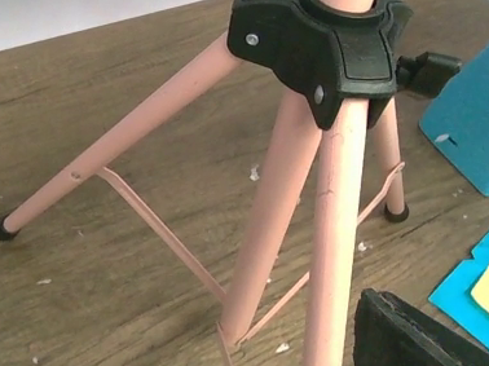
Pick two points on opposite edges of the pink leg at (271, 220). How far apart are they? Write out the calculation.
Actual size ≈ 1.7 cm
Endpoints: (251, 215), (287, 225)
Size in pixels = √((287 - 251)² + (225 - 215)²) = 37 px
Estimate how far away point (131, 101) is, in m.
0.54
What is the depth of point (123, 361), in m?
0.35
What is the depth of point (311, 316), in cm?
16.6
